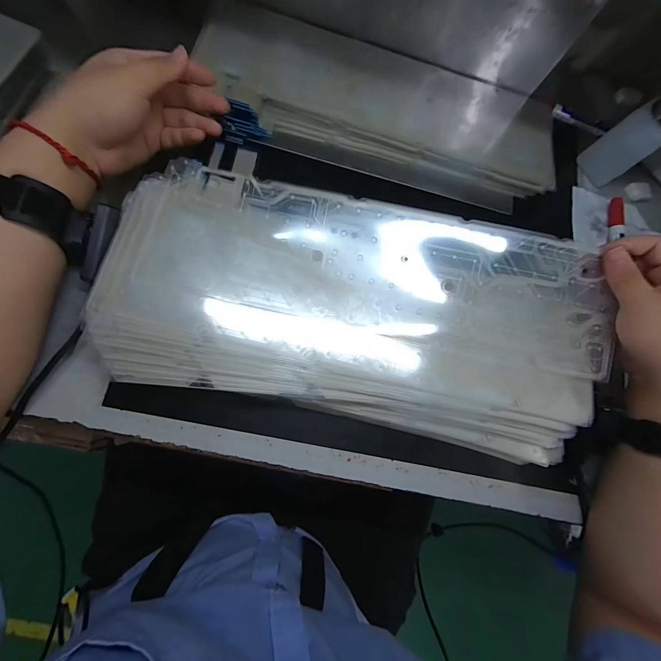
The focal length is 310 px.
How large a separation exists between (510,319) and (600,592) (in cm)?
26.6

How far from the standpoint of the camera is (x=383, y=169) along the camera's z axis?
0.375m

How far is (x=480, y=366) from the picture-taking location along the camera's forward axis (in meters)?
0.287

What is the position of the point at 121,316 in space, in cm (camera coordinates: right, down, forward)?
(-16.7, -1.1, 24.9)

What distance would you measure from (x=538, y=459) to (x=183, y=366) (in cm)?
34.4

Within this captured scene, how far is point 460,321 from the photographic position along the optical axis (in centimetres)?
28.9

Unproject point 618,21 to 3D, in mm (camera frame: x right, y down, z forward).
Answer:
(415, -445, 449)

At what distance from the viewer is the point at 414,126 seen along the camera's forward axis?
0.372 metres

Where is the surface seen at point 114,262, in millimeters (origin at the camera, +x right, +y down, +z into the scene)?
(-178, -56, 257)

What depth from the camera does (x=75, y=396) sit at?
0.272 m

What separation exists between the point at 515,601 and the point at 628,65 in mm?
831

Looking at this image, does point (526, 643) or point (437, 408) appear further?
point (526, 643)

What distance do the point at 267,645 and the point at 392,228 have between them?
1.199 feet

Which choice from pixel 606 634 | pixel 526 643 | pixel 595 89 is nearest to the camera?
pixel 606 634

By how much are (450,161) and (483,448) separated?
33.2 centimetres

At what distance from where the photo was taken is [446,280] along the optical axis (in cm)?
28.9

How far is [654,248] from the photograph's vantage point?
273 millimetres

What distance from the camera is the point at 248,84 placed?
13.68 inches

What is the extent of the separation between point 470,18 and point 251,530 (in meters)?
0.664

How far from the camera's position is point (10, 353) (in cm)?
24.7

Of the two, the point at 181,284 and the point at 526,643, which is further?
the point at 526,643

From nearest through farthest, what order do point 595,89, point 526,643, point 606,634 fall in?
point 606,634 < point 526,643 < point 595,89

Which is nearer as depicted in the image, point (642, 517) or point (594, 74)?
point (642, 517)
